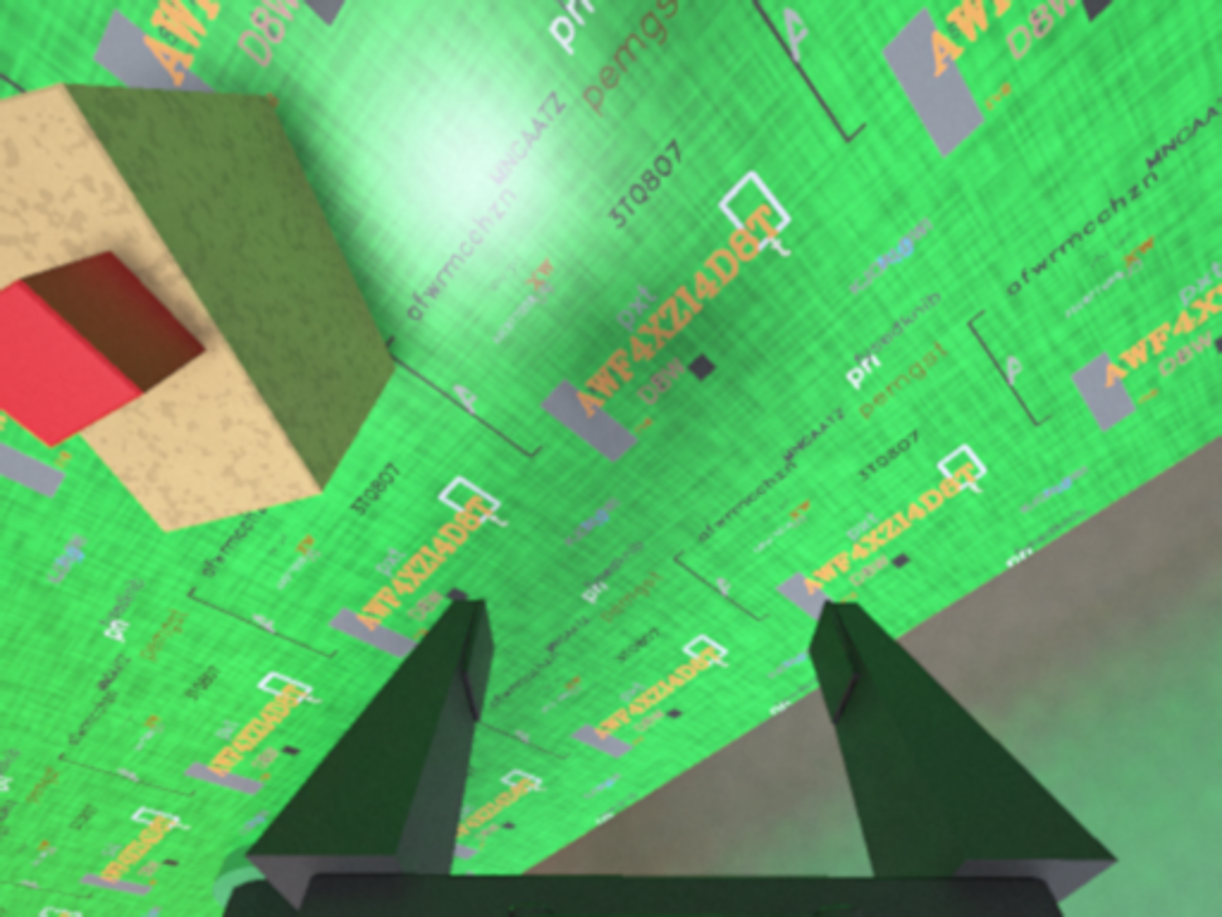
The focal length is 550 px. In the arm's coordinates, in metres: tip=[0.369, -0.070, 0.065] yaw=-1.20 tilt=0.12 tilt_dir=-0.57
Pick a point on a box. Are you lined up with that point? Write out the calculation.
Box: at (218, 273)
Where the gripper would land: (596, 346)
Error right in the image ~ -0.099 m
Error up in the image ~ 0.052 m
Image right, in the arm's axes = (cos(yaw), sin(yaw)) = (cos(-1.20), sin(-1.20)) = (0.362, -0.932)
Image up, in the arm's axes = (-sin(yaw), cos(yaw)) = (0.932, 0.362)
Move = error right * image right + error up * image up = -0.099 * (0.362, -0.932) + 0.052 * (0.932, 0.362) = (0.013, 0.111) m
Target = tip + move = (0.369, -0.070) + (0.013, 0.111) = (0.382, 0.041) m
Length of the move = sqrt(0.013**2 + 0.111**2) = 0.112 m
Lined up (within 0.02 m)? 0.112 >= 0.02, so no
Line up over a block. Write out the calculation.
Block: at (84, 345)
Where the gripper would land: (596, 346)
Error right in the image ~ -0.106 m
Error up in the image ~ 0.049 m
Image right, in the arm's axes = (cos(yaw), sin(yaw)) = (cos(-1.20), sin(-1.20)) = (0.362, -0.932)
Image up, in the arm's axes = (-sin(yaw), cos(yaw)) = (0.932, 0.362)
Move = error right * image right + error up * image up = -0.106 * (0.362, -0.932) + 0.049 * (0.932, 0.362) = (0.007, 0.117) m
Target = tip + move = (0.369, -0.070) + (0.007, 0.117) = (0.376, 0.047) m
Length of the move = sqrt(0.007**2 + 0.117**2) = 0.117 m
Lined up before the move (within 0.02 m)? 0.117 >= 0.02, so no
